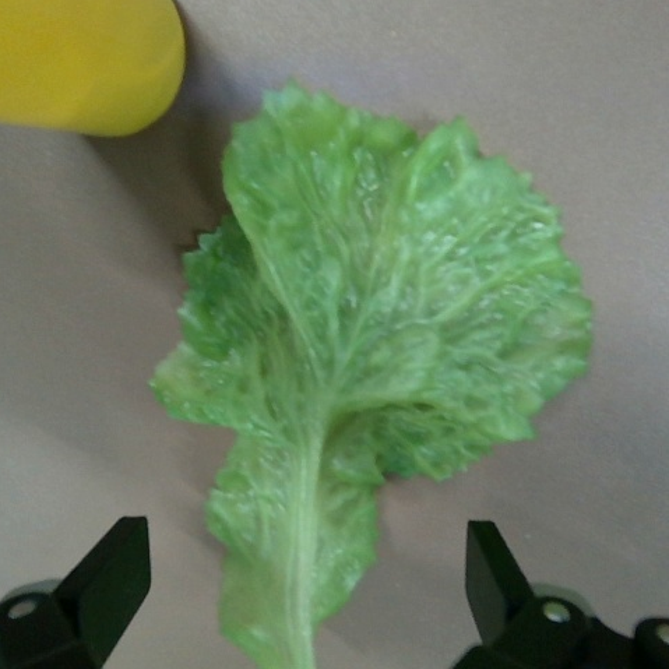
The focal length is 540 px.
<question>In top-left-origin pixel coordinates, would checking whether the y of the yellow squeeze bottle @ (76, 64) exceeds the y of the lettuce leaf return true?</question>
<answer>No.</answer>
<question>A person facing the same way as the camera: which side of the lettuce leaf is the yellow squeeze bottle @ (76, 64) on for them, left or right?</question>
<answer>Left.</answer>
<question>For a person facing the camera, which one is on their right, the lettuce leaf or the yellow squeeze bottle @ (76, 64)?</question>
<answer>The yellow squeeze bottle.</answer>
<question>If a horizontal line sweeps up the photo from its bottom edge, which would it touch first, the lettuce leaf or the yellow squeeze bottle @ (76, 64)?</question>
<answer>The lettuce leaf.</answer>
